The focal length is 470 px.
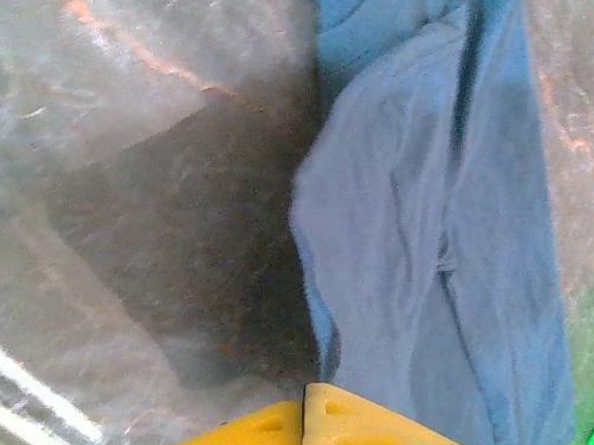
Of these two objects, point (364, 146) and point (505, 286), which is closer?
point (364, 146)

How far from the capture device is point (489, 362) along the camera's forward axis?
1.352ft

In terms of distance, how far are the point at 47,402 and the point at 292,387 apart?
137mm

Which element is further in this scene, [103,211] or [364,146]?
[364,146]

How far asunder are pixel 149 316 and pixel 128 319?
0.033 ft

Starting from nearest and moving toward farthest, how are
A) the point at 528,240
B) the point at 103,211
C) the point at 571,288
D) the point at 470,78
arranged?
the point at 103,211 → the point at 470,78 → the point at 528,240 → the point at 571,288

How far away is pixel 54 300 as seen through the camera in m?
0.19

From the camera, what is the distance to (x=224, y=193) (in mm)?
225

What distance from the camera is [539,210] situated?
379mm

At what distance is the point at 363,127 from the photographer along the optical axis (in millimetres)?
242

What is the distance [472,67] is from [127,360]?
0.25 m

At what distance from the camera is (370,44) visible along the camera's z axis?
23.7cm

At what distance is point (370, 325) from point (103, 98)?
0.18m

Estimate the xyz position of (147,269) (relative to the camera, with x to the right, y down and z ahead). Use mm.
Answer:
(-68, 21, 212)

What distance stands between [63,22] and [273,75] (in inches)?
3.58

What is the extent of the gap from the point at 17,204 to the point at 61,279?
3.5 cm

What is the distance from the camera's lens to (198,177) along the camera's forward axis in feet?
0.71

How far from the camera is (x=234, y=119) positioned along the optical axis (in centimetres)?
21.8

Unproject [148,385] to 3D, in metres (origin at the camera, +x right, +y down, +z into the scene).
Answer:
(-0.073, 0.080, 0.227)

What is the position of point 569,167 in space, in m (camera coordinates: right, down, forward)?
(0.240, -0.048, 0.411)

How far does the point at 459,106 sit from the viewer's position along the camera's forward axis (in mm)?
288

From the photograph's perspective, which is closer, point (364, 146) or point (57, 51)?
point (57, 51)

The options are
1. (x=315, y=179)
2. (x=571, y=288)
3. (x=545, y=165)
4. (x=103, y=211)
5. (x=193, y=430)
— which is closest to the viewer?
(x=103, y=211)
